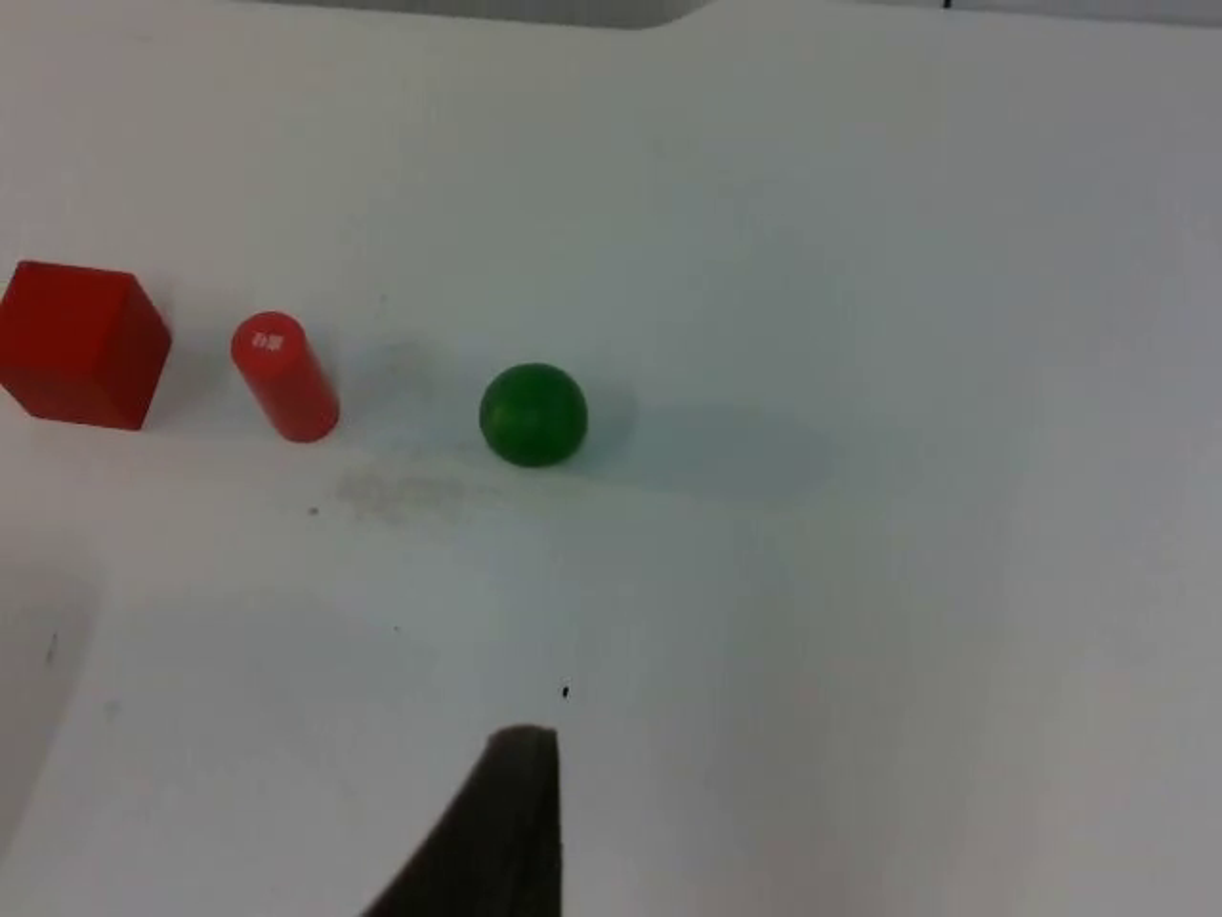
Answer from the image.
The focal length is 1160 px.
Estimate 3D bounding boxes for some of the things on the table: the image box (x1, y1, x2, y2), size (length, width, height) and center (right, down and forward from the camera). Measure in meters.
1. red cylinder: [231, 311, 340, 443], [0.028, 0.028, 0.060], [-0.130, -0.029, 0.478] m
2. green ball: [479, 363, 588, 468], [0.043, 0.034, 0.040], [-0.032, -0.013, 0.480] m

